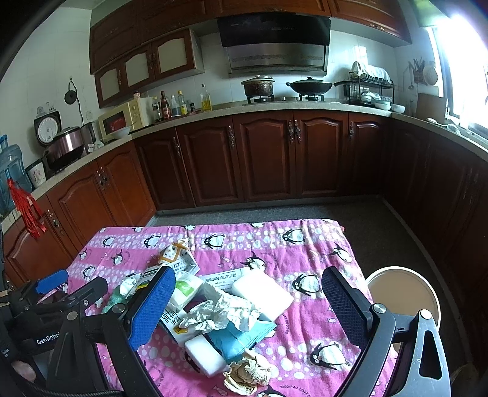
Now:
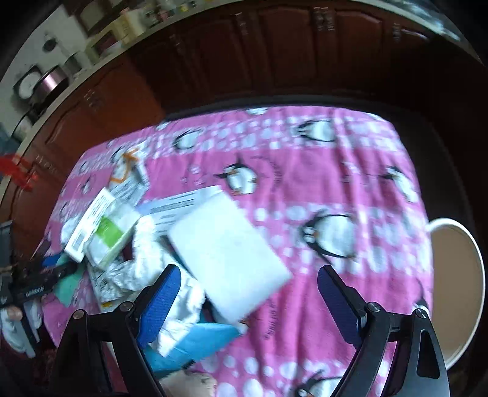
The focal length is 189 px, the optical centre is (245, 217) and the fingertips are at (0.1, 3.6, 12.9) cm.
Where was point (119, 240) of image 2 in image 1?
[191, 293]
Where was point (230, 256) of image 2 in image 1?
[267, 292]
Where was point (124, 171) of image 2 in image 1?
[174, 255]
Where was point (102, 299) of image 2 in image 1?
[179, 327]
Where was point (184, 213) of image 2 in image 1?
[232, 280]
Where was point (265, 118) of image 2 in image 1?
[264, 229]
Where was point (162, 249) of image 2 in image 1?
[228, 294]
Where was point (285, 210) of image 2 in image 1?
[283, 277]
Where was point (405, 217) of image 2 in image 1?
[345, 270]
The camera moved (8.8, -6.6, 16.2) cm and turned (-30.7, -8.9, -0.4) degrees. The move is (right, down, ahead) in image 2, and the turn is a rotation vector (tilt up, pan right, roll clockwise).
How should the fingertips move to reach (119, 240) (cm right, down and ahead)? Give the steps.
Same point in image 1: (191, 293)
Lens distortion: too large to triangulate
Depth by eye ≈ 16.1 cm
Right of the camera ≈ -13.0 cm
Down from the camera ≈ 2.4 cm
Offset = (right, down, depth) − fingertips = (-13.0, 2.4, 16.1) − (0.1, 3.6, 12.9) = (-13.1, -1.2, 3.2) cm
Between the fingers? no
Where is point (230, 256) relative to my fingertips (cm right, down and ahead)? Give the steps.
Same point in image 1: (267, 292)
Lens distortion: too large to triangulate
Depth by eye ≈ 12.9 cm
Right of the camera = (x − centre x) × depth ÷ focal length = (230 − 245) × 12.9 ÷ 189 = -1.0 cm
Down from the camera = (y − centre y) × depth ÷ focal length = (256 − 217) × 12.9 ÷ 189 = 2.7 cm
Offset = (right, down, depth) − fingertips = (-1.0, 2.7, 12.9) − (0.1, 3.6, 12.9) = (-1.1, -0.9, 0.0) cm
Between the fingers? yes
